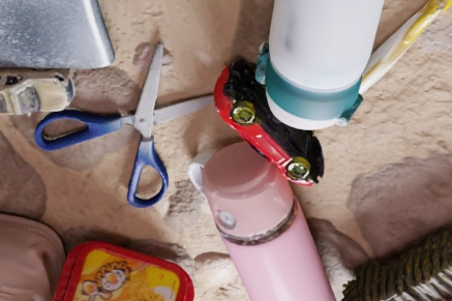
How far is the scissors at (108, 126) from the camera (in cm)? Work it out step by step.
Edge pixels: (208, 94), (136, 207)
True size across the view ~ 10.2 cm
Apparent size = sqrt((208 - 136)**2 + (207 - 94)**2) = 134 px
Focal length ~ 950 px
Depth = focal length * true size / apparent size = 950 * 10.2 / 134 = 72.3 cm
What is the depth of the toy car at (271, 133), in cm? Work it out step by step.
Edge pixels: (221, 71), (316, 183)
True size across the view ~ 10.3 cm
Apparent size = sqrt((316 - 221)**2 + (183 - 71)**2) = 147 px
Depth = focal length * true size / apparent size = 950 * 10.3 / 147 = 66.6 cm
